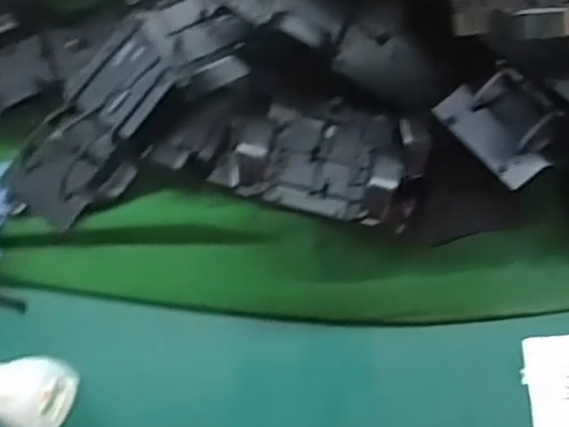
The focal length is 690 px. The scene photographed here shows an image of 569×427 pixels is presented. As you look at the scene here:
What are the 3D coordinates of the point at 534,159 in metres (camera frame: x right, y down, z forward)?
(0.136, -0.029, 0.359)

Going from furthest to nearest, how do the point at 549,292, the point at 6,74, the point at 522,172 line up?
the point at 6,74
the point at 549,292
the point at 522,172

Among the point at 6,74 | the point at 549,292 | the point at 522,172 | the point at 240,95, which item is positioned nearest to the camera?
the point at 522,172

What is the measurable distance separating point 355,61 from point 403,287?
0.138m

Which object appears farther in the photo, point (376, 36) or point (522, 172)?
point (376, 36)

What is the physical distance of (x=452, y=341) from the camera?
41.1 centimetres

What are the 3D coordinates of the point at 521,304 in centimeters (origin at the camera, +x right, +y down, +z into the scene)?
(14.1, 5.5, 39.9)

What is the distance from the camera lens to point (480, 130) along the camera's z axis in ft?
1.242

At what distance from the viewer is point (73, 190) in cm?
45.6

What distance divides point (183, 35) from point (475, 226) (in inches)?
7.97

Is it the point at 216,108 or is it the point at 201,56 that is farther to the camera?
the point at 216,108

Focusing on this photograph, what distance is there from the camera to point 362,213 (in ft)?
1.168

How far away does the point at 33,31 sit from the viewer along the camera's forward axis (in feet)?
1.707

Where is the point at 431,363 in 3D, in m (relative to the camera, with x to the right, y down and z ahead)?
(0.088, 0.090, 0.412)

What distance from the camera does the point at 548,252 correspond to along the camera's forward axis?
0.399 m

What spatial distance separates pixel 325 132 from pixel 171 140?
12.0cm

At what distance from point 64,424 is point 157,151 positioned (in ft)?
0.533

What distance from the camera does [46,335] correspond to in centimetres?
45.6

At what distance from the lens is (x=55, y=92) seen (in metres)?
0.501

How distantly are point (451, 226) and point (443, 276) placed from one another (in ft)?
0.102

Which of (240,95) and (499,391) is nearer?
(499,391)

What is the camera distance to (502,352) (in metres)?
0.400

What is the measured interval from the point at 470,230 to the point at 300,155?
120 mm
